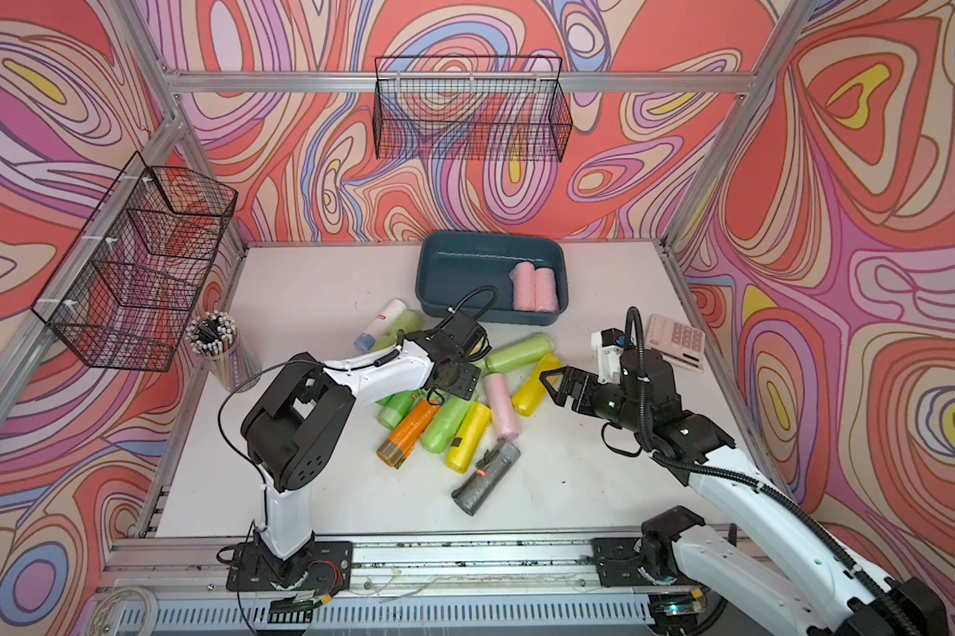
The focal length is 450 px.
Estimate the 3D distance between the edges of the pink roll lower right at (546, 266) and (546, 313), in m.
0.127
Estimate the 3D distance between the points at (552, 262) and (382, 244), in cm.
46.2
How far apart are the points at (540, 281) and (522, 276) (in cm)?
4.5
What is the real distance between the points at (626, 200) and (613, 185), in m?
0.063
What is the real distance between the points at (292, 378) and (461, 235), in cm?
79.9
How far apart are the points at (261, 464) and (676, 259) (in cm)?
117.0
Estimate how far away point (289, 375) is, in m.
0.511
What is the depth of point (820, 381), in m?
0.783
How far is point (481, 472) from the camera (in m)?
0.812
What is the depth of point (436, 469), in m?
0.845
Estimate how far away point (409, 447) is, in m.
0.863
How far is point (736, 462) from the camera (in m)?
0.537
